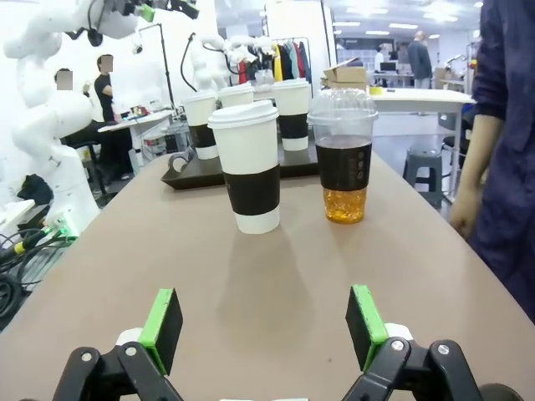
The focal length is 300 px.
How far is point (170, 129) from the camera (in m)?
2.410
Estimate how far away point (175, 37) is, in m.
2.305
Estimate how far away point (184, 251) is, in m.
0.393
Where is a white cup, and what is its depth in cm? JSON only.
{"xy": [244, 129], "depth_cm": 33.6}
